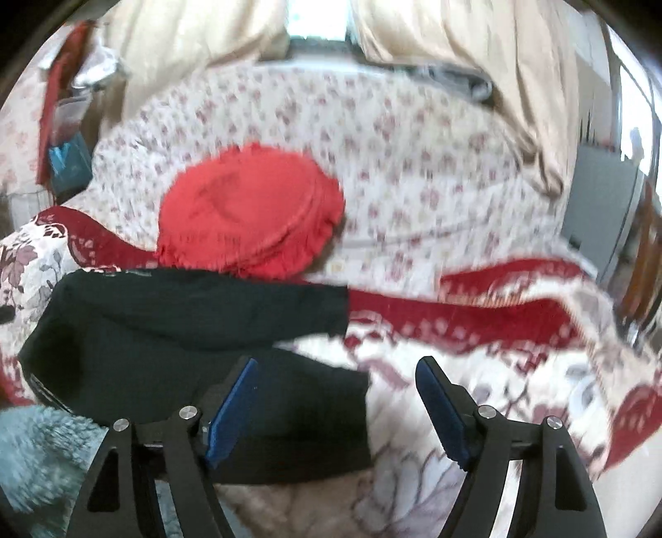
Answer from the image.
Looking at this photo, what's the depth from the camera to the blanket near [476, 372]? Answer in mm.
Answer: Roughly 293mm from the viewpoint.
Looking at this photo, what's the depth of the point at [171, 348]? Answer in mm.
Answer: Roughly 259mm from the viewpoint.
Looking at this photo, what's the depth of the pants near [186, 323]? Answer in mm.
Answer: Roughly 288mm from the viewpoint.
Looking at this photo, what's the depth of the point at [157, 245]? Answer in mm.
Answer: Roughly 517mm from the viewpoint.
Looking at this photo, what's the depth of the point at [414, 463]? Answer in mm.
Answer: Roughly 202mm from the viewpoint.
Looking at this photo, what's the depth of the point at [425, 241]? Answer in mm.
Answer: Roughly 576mm from the viewpoint.
